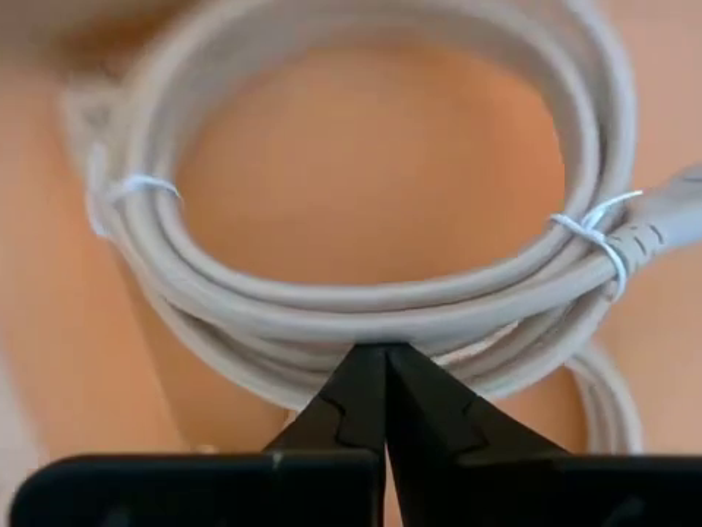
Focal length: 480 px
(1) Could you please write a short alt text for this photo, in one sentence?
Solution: A coiled, pale cable held with ties lies on an orange-tan surface in front of a black gripper.
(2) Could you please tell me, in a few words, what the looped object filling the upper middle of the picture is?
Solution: A coiled white cable
(3) Which sits further from the lens, the coil at [373, 306] or pixel [253, 155]?
Solution: pixel [253, 155]
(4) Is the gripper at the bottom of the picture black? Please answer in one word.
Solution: Yes
